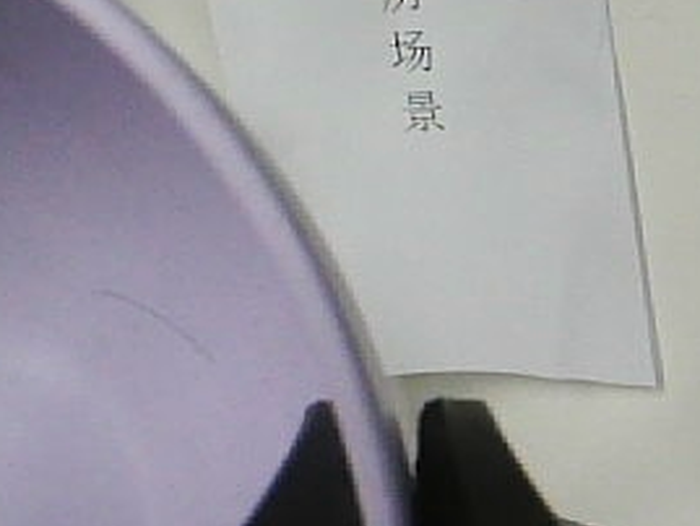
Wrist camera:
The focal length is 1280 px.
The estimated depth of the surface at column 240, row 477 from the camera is 6.0 in.
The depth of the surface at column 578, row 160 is 25.5 in.
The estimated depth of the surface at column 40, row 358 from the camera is 6.3 in.
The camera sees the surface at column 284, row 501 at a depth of 3.8 in.
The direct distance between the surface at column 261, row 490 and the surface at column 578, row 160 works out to 20.5 in.
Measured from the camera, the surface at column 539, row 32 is 24.6 in away.
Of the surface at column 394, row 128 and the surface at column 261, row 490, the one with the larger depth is the surface at column 394, row 128.
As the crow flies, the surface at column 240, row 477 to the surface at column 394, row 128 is 21.8 in.
